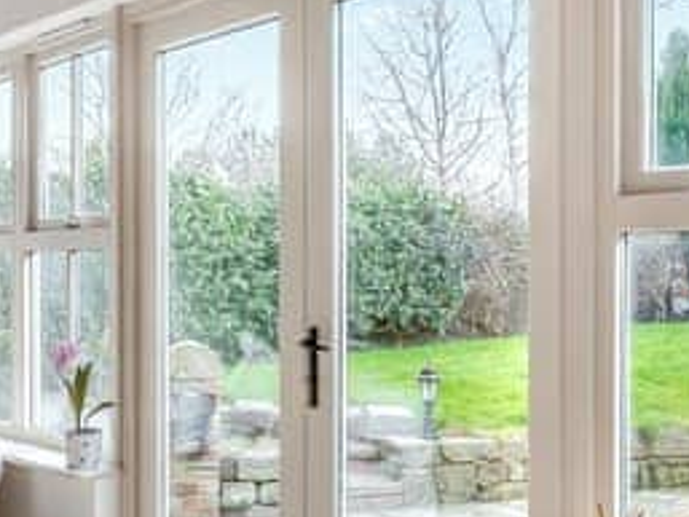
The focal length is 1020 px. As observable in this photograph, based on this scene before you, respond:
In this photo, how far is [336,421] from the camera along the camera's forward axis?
2.80 m

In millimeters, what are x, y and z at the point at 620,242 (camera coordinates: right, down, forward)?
(579, -32, 2225)

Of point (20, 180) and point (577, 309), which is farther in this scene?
point (20, 180)

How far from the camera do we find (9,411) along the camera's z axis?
426cm

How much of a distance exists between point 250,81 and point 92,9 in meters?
0.84

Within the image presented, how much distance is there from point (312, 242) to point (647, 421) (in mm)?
1049

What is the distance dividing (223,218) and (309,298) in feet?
1.64

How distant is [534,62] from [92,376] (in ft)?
6.98

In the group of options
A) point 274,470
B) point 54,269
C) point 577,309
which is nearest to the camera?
point 577,309

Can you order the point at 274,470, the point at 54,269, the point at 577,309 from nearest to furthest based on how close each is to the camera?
the point at 577,309, the point at 274,470, the point at 54,269

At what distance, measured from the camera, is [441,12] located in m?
2.62

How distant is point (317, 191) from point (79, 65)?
1.57m

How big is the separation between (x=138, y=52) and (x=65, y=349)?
1071mm

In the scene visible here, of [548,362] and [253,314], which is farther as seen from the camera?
[253,314]

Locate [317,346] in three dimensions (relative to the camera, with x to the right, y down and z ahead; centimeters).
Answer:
(-8, 25, 285)

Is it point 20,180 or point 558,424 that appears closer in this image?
point 558,424

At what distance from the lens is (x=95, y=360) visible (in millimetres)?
3740

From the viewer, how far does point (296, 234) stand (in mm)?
2915

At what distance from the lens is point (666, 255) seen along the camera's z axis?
218 centimetres

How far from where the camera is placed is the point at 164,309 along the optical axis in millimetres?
3417

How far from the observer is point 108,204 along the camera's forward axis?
3651 mm

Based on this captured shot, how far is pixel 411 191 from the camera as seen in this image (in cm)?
267

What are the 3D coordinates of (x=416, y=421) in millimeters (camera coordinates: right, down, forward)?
(181, 424, 2647)
